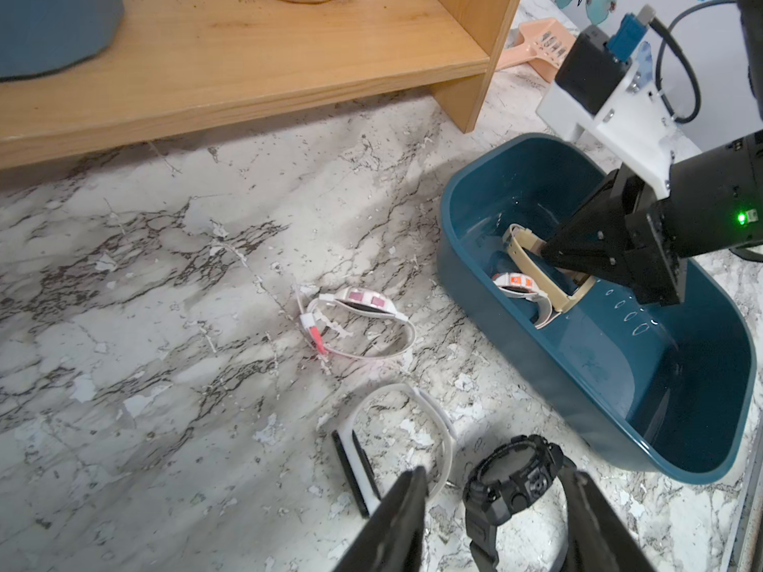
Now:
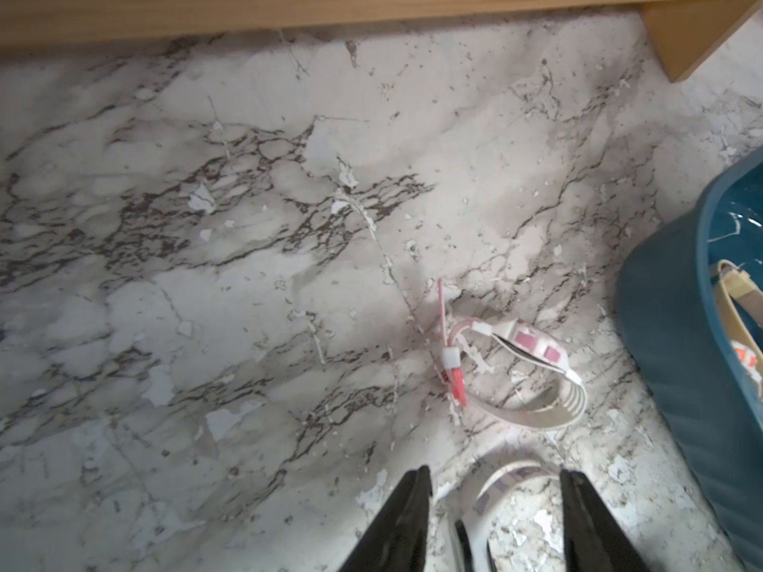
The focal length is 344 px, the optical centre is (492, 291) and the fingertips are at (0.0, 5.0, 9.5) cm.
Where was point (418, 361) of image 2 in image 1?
[291, 338]
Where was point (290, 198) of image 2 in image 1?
[176, 251]
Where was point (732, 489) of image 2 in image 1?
[545, 381]
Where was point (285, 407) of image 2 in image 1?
[187, 385]
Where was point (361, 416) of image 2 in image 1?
[250, 381]
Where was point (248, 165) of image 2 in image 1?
[140, 236]
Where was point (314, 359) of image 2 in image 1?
[207, 350]
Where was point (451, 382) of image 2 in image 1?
[314, 341]
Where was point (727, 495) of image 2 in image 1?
[544, 387]
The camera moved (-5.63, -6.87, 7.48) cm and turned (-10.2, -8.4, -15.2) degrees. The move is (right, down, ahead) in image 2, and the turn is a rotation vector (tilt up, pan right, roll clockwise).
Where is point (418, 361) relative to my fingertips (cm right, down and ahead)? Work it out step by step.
Match in image 1: (291, 338)
Lens distortion: small
With the camera's turn undone = (291, 338) rotated by (10.2, 8.4, 15.2) degrees = (356, 232)
Parallax in y = 232 − 361 = -129 px
Pixels from centre = 232 − 291 = -59 px
Depth = (focal length × move down − pixels from centre × move ahead) / parallax = (344 × (-6.87) − (-59) × 7.48) / (-129) = (-2363.28 − (-441.32)) / (-129) = -1921.96 / (-129) = 14.9 cm
Right of the camera ≈ -3.2 cm
Down from the camera ≈ 2.8 cm
Offset = (right, down, depth) − fingertips = (-3.2, 2.8, 14.9) − (0.0, 5.0, 9.5) = (-3.2, -2.2, 5.4) cm
If I closed now, would that point be between the fingertips? no
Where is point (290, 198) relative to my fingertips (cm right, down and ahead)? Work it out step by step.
Match in image 1: (176, 251)
Lens distortion: small
With the camera's turn undone = (176, 251) rotated by (10.2, 8.4, 15.2) degrees = (271, 124)
Parallax in y = 124 − 198 = -74 px
Pixels from centre = 124 − 291 = -167 px
Depth = (focal length × move down − pixels from centre × move ahead) / parallax = (344 × (-6.87) − (-167) × 7.48) / (-74) = (-2363.28 − (-1249.16)) / (-74) = -1114.12 / (-74) = 15.1 cm
Right of the camera ≈ -8.9 cm
Down from the camera ≈ -3.8 cm
Offset = (right, down, depth) − fingertips = (-8.9, -3.8, 15.1) − (0.0, 5.0, 9.5) = (-8.9, -8.8, 5.6) cm
If I closed now, would that point be between the fingertips? no
